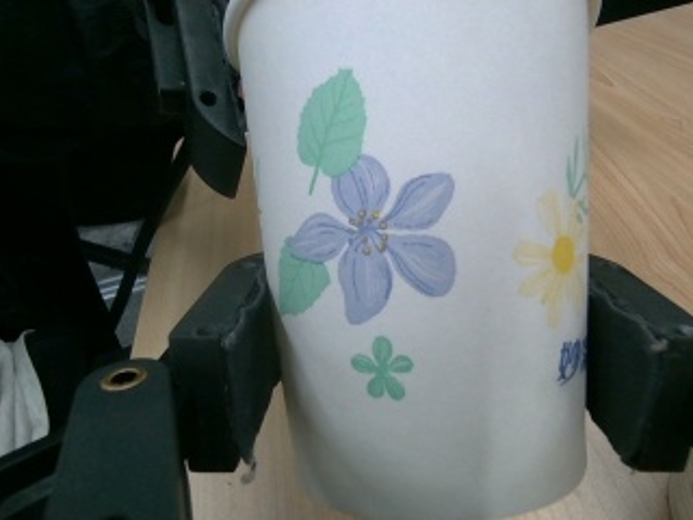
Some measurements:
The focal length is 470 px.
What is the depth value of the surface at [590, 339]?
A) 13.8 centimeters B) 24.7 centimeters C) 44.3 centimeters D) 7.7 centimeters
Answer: D)
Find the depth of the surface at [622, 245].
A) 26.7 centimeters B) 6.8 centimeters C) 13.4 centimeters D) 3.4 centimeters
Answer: A)
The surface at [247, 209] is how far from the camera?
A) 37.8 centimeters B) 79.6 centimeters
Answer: A)
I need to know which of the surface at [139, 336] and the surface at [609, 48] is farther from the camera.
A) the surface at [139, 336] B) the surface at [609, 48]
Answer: B)
